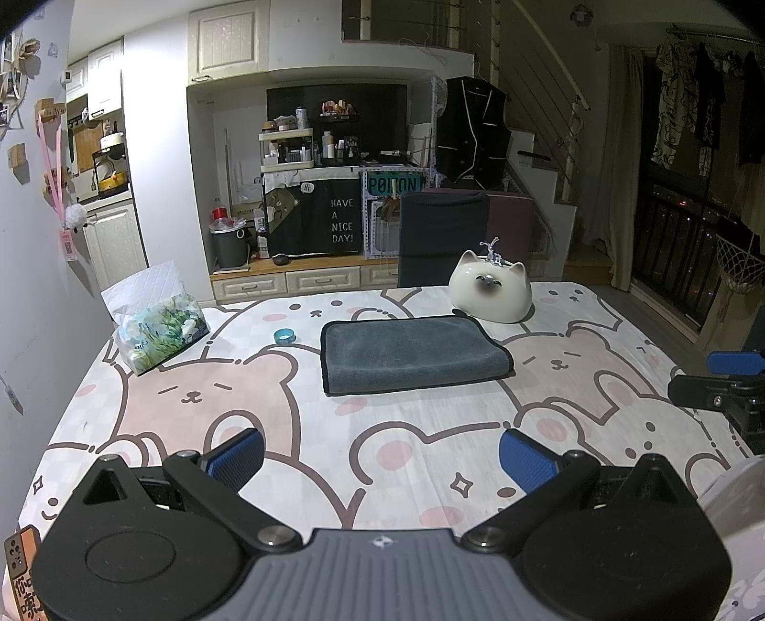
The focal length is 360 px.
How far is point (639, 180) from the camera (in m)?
2.240
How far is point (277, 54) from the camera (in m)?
1.413
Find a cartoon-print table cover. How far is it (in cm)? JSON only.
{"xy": [415, 458], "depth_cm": 43.3}
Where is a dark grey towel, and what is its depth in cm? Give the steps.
Position in the image: (373, 357)
Edges: (320, 359), (503, 347)
Size in pixels = sqrt((503 - 320)^2 + (359 - 347)^2) = 183 px
True size: about 30.3 cm
Distance from the camera = focal length * true size / size in pixels = 360 * 30.3 / 183 = 59.6 cm
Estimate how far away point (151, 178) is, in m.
1.671
